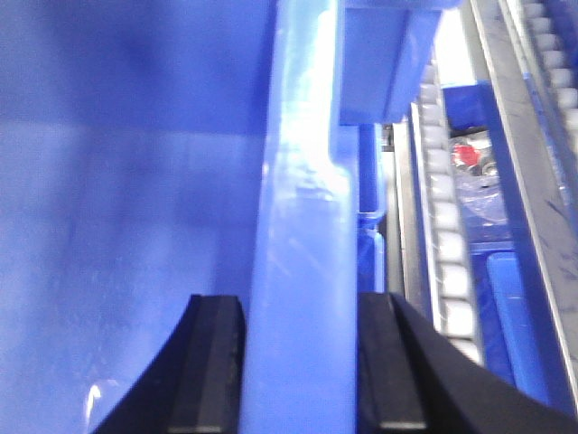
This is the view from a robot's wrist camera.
Depth order question: does the spot at pixel column 284, row 91 come after the spot at pixel column 22, row 233 going away from the camera?
=> No
What's the distance to the spot at pixel column 334, row 65 from the camera position? In centimeters, please. Leave out the unit.
=> 12.6
Kindly provide the distance between the spot at pixel column 334, row 65 and the spot at pixel column 409, row 375. In centimeters, please. Leave out the unit.
=> 8.3
What's the camera depth reading for the spot at pixel column 409, row 375? In centimeters, please. Leave out the unit.
=> 8.7
